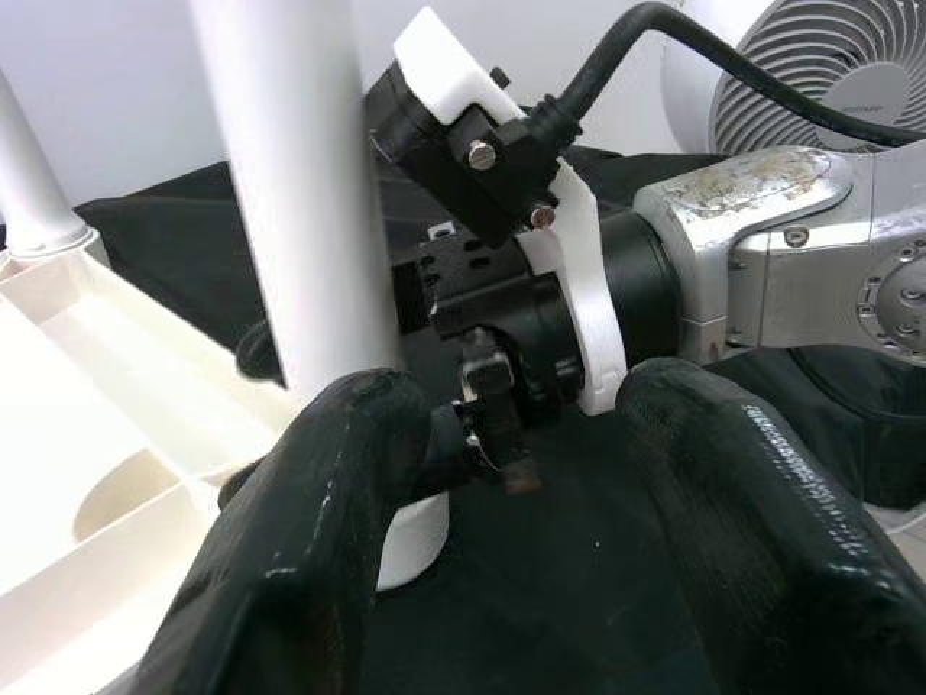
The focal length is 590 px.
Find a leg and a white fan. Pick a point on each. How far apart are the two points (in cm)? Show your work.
Leg: at (304, 188), depth ≈ 15.9 cm
White fan: at (812, 58), depth ≈ 43.6 cm
Gap in the image plane ≈ 34.7 cm
Depth gap = 43.6 - 15.9 = 27.7 cm
Distance = sqrt(gap in the image plane^2 + depth gap^2) = sqrt(34.7^2 + 27.7^2) = 44.4 cm
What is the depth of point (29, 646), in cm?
17.7
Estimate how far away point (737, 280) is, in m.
0.170
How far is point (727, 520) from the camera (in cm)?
6.7
